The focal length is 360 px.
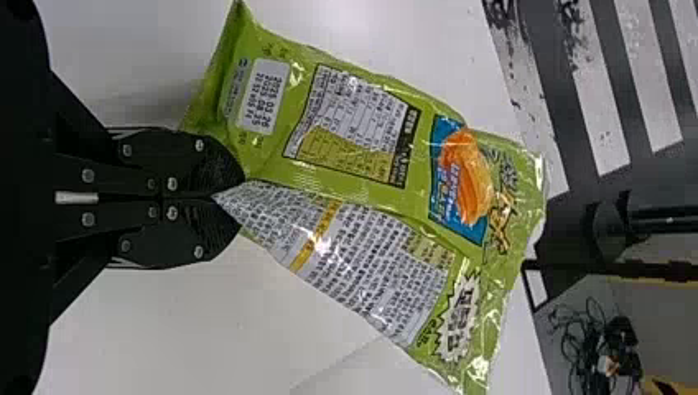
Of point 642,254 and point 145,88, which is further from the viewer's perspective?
point 642,254

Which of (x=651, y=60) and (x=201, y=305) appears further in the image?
(x=651, y=60)

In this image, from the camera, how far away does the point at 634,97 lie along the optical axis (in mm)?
2344

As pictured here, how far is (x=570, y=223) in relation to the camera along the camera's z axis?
182.4 cm

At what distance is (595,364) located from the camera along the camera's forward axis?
1714mm

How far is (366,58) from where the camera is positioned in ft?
1.240

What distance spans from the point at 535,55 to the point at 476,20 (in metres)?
1.653

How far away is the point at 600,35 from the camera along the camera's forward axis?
220.6 centimetres

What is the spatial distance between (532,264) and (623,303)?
0.898m

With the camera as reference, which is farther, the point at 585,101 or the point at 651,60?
the point at 651,60

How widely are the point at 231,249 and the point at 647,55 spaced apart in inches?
129.33

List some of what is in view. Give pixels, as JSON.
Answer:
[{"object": "green bag", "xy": [362, 173]}]

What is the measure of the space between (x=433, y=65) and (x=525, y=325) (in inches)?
15.05

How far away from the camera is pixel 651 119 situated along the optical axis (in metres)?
2.429

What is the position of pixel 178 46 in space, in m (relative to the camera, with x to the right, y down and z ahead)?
(-0.143, -0.121, 0.288)

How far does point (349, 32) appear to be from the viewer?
0.372 m

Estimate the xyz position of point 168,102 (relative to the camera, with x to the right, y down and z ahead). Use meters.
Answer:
(-0.146, -0.073, 0.280)

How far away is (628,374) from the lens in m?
1.766
